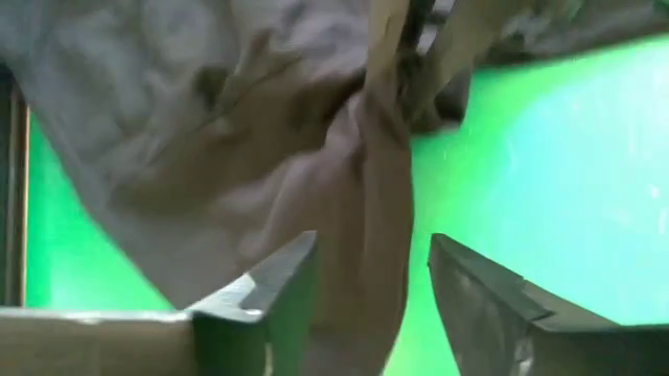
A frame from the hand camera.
If I'm looking through this camera, how far away is the spot at [586, 124] in centimeters?
Answer: approx. 19.2 centimetres
Let me know the depth of the spot at [576, 207]. I need it in centimeters.
Answer: approx. 19.0 centimetres
Less than 5 centimetres from the camera: is that where the spot at [506, 346] is? Reply YES or NO.
Answer: NO
Find the depth of the spot at [259, 225]. I need it in centimeters.
Answer: approx. 19.0 centimetres
What is the depth value of the spot at [92, 161] in centimeters?
Answer: approx. 22.0 centimetres
What's the z-distance of the spot at [93, 282] from the camera in centimeters?
Answer: approx. 23.4 centimetres
